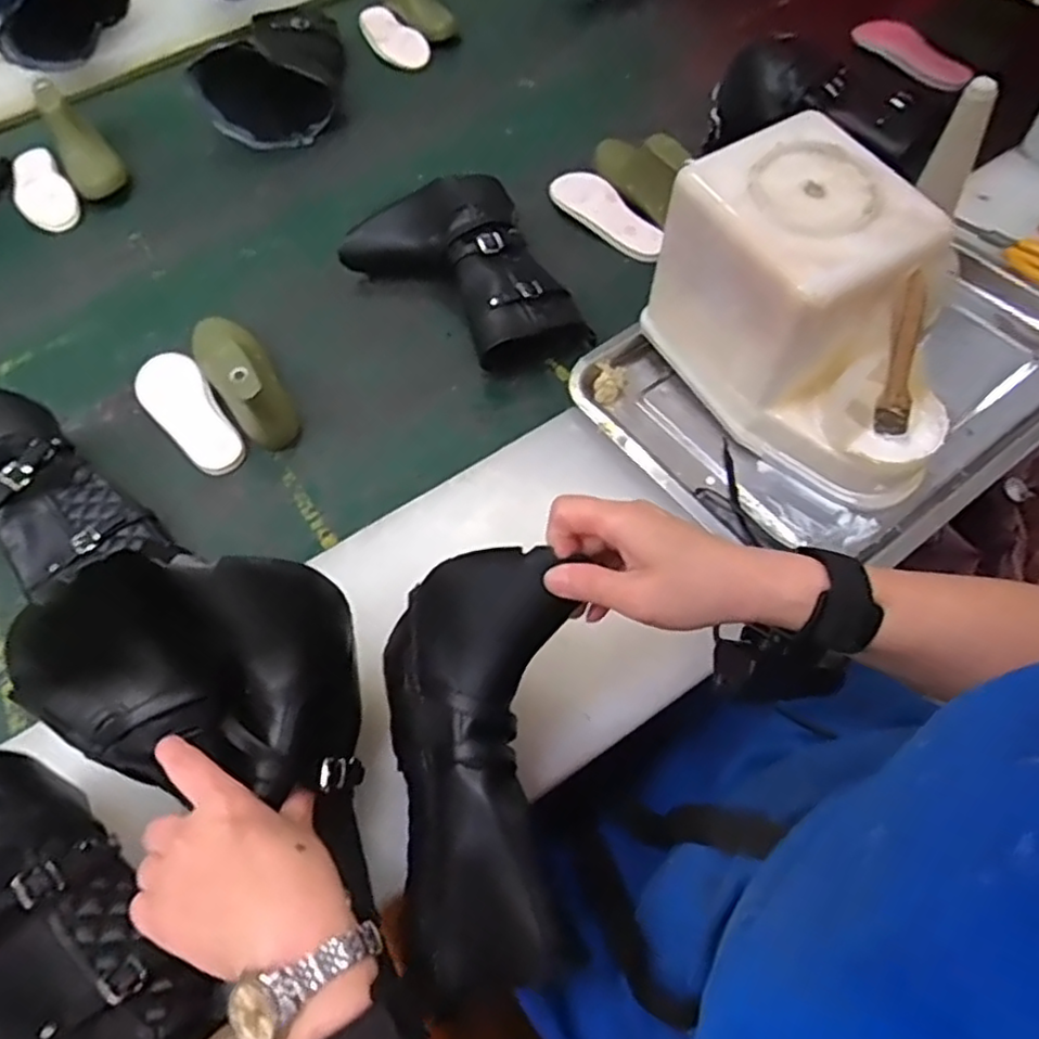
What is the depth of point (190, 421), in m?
0.695
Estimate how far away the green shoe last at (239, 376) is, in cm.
68.5
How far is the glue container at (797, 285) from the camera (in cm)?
53.9
